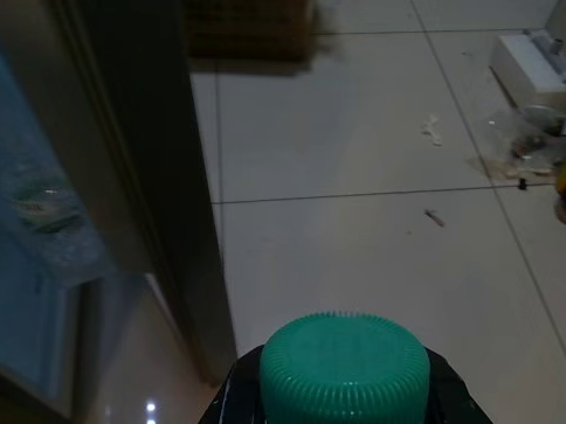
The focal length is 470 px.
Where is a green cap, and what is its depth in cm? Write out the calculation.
Pixel: (345, 376)
Endpoints: (261, 388), (426, 396)
Size in the image = sqrt((426 - 261)**2 + (396 - 388)**2) = 165 px
True size ~ 2.4 cm
Depth = focal length * true size / size in the image = 470 * 2.4 / 165 = 6.8 cm
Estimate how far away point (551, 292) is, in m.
0.78
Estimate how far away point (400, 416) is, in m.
0.07
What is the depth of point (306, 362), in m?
0.07
